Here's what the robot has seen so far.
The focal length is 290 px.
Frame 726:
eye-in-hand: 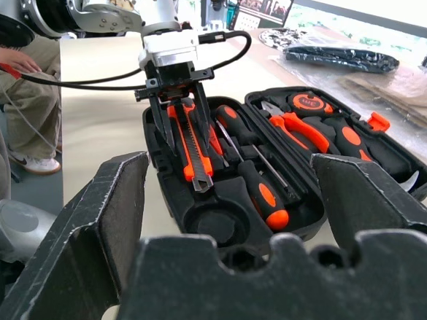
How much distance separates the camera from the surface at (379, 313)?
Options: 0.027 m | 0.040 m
0.040 m
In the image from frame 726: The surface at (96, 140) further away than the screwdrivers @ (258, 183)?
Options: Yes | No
Yes
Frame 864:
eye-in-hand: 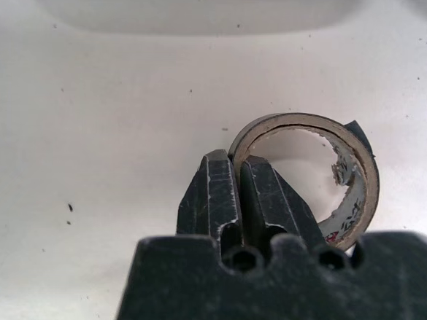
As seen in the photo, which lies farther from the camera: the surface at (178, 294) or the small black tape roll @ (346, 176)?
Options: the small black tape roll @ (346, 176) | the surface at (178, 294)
the small black tape roll @ (346, 176)
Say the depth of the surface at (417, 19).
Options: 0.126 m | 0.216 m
0.126 m
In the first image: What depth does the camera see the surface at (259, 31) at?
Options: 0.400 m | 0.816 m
0.816 m
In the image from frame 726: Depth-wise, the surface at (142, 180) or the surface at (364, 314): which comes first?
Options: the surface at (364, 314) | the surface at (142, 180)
the surface at (364, 314)
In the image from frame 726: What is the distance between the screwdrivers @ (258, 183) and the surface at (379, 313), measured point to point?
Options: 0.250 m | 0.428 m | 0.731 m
0.250 m
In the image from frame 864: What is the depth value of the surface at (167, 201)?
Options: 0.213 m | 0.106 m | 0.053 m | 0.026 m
0.106 m
